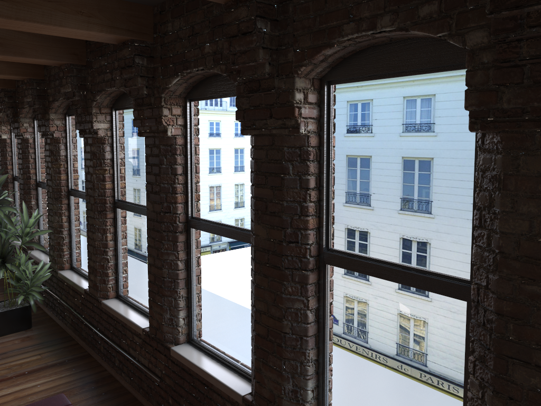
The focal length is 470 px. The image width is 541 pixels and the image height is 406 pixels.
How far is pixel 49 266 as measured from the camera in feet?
19.6

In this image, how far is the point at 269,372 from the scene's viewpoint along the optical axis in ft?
9.34

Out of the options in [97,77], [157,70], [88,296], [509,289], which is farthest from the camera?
[88,296]

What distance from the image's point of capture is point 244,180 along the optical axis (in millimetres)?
3251

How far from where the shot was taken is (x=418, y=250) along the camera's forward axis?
224 cm

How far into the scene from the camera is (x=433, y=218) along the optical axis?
217 cm

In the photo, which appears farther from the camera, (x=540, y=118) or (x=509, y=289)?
(x=509, y=289)

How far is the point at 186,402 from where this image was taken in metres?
3.65

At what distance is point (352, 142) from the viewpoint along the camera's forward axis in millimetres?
2513

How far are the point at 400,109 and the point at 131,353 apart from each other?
3.47 metres

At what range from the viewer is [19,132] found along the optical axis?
695 centimetres

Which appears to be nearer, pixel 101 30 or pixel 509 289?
pixel 509 289

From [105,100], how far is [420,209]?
353 centimetres

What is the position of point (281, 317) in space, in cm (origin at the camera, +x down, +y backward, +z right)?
(80, -273, 7)

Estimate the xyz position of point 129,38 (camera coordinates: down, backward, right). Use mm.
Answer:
(-1077, -3538, -1064)

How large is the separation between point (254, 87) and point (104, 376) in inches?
141

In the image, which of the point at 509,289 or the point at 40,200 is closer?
the point at 509,289

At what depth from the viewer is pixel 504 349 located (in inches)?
69.5

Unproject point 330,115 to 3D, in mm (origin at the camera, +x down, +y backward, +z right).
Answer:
(-366, -2603, 334)

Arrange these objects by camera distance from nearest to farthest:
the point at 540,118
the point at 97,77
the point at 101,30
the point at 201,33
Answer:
the point at 540,118
the point at 201,33
the point at 101,30
the point at 97,77

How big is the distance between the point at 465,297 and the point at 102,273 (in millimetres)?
3938

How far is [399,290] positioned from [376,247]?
0.24m

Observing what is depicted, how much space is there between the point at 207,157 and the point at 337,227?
4.46 feet
